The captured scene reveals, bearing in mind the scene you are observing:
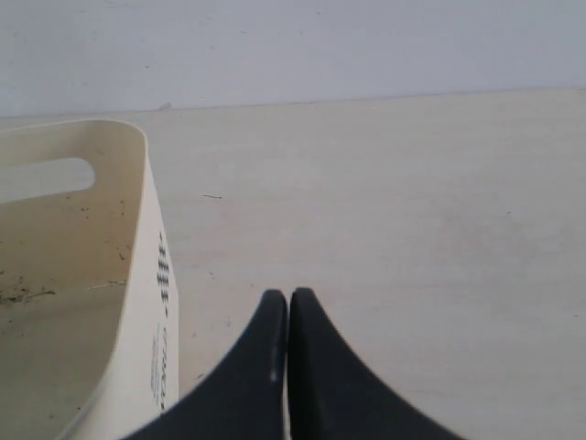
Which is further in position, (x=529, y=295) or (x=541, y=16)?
(x=541, y=16)

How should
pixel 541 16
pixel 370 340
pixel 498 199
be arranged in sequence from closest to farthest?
pixel 370 340 → pixel 498 199 → pixel 541 16

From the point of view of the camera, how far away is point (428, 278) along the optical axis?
36.3 centimetres

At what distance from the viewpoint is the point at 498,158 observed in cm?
49.9

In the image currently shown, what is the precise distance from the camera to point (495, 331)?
12.52 inches

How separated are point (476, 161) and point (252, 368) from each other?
1.550ft

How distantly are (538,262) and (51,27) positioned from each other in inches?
25.23

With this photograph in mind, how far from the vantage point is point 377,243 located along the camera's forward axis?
1.314 feet

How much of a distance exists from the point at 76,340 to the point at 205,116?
1.273ft

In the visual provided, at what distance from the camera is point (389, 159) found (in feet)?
1.686

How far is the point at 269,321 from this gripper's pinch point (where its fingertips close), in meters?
0.026

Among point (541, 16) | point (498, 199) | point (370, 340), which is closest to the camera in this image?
point (370, 340)

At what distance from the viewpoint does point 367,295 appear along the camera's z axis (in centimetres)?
35.2

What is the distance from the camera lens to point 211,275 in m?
0.383

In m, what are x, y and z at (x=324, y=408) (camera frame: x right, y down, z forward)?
(0.005, 0.030, 0.066)

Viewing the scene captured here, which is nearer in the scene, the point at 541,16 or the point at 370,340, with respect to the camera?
the point at 370,340

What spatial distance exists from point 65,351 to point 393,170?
35.1 centimetres

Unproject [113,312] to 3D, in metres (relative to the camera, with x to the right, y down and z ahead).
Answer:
(-0.139, 0.087, 0.355)

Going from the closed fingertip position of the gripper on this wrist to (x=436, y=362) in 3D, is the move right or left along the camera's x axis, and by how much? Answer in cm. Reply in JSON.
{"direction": "right", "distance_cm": 9.6}

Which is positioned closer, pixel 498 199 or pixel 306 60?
pixel 498 199

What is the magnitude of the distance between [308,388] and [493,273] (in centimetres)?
32.8

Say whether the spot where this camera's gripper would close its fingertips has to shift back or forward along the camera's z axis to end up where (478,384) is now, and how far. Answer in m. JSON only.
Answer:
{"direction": "forward", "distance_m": 0.166}

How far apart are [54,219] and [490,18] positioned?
556 millimetres

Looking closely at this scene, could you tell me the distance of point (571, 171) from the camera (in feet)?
1.533

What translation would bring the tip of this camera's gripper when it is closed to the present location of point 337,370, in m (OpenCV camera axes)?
(0.008, -0.003, -0.043)

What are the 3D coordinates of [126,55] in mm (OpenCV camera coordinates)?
(-228, -201, 631)

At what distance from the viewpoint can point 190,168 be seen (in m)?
0.532
